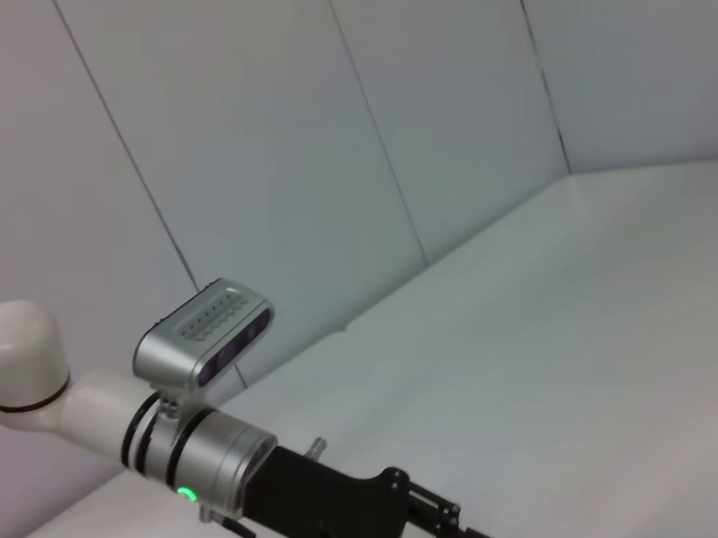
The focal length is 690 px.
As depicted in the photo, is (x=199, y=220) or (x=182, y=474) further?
(x=199, y=220)

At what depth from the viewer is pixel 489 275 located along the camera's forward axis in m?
1.046

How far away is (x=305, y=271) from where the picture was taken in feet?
3.539

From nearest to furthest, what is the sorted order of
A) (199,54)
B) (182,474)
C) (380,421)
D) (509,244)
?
1. (182,474)
2. (380,421)
3. (199,54)
4. (509,244)

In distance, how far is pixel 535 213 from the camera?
1228 millimetres

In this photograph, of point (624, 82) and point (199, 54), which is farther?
point (624, 82)

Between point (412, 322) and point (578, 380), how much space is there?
0.339 metres

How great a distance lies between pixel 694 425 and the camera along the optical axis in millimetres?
569

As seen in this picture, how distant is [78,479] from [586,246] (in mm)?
759

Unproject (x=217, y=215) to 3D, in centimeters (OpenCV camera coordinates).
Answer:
(-20.1, -7.6, 98.8)

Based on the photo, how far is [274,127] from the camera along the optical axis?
3.339 ft

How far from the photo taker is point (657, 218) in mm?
992

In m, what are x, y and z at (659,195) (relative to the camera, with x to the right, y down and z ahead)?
(0.463, -0.114, 1.076)

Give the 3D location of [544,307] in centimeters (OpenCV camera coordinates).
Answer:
(23.4, 4.8, 87.4)

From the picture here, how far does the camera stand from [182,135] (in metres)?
0.945

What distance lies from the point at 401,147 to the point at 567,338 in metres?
0.489

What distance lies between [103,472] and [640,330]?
2.262 ft

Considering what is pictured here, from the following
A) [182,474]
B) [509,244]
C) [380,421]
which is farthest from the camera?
[509,244]

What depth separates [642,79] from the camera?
114.3 cm

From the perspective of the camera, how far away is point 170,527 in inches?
29.61

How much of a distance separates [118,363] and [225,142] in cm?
33.5

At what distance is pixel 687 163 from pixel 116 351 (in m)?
0.938
